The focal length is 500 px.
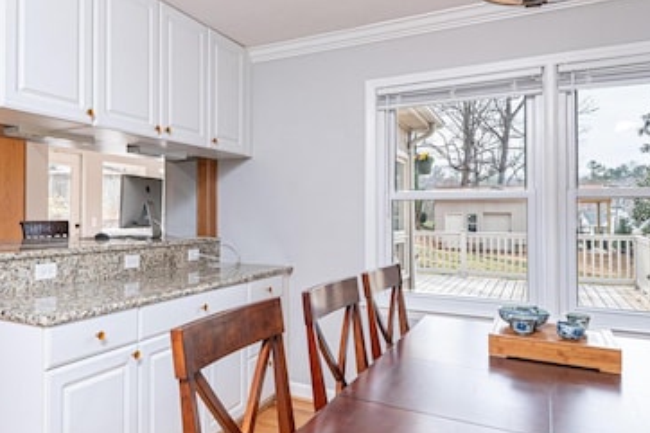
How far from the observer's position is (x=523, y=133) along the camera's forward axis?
120 inches

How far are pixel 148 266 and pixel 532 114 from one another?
7.62ft

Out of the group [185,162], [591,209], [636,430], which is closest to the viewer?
[636,430]

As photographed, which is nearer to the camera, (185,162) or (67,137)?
(67,137)

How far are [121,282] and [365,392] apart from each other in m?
1.60

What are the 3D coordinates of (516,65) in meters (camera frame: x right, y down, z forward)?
(1.01, -0.83, 2.95)

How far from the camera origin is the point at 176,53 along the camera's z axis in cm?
277

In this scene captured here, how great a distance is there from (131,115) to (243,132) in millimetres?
1088

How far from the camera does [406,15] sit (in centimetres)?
307

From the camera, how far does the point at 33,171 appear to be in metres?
4.00

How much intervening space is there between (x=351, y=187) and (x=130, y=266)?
144cm

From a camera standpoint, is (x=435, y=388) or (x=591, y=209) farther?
(x=591, y=209)

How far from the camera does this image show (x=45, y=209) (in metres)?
4.12

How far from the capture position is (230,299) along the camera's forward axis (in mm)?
2713

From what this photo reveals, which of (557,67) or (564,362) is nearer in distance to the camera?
(564,362)

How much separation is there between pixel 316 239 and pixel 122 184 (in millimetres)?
1432

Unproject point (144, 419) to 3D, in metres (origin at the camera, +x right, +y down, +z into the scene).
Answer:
(-0.78, 0.87, 2.09)

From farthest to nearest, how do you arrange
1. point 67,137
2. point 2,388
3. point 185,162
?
point 185,162
point 67,137
point 2,388

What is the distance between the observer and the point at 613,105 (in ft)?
9.56

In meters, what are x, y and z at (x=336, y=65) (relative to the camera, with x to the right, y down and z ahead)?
(0.05, -0.99, 3.34)

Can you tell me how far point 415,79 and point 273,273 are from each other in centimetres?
146

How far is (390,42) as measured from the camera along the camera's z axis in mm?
3210

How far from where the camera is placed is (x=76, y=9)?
2073 millimetres
